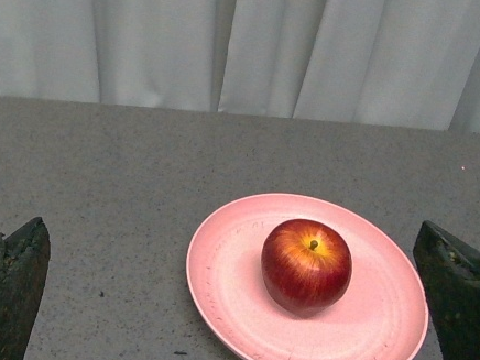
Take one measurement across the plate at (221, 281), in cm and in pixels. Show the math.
Actual size ≈ 22.1 cm
Opposite edges: (193, 235), (420, 348)
Apparent size = √((420 − 193)² + (348 − 235)²) = 254 px
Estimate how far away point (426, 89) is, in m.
0.694
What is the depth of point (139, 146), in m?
0.631
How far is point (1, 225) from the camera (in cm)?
48.7
